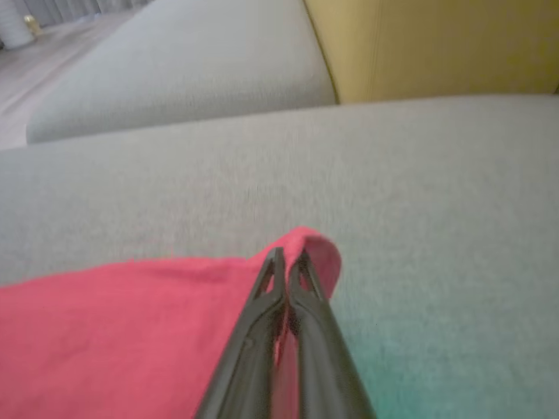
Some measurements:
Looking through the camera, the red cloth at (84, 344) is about 5.5 inches away.
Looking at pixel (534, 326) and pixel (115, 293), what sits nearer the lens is pixel (534, 326).
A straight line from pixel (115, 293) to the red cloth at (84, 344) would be 1.1 inches long.
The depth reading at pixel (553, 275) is 5.8 inches.
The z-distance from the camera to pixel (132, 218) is 8.2 inches.
